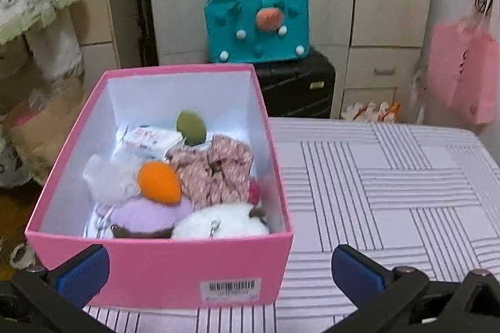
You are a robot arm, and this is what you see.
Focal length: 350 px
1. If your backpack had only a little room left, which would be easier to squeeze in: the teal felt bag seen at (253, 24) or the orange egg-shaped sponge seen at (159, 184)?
The orange egg-shaped sponge
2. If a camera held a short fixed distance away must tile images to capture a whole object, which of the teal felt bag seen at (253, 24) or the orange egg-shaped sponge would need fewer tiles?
The orange egg-shaped sponge
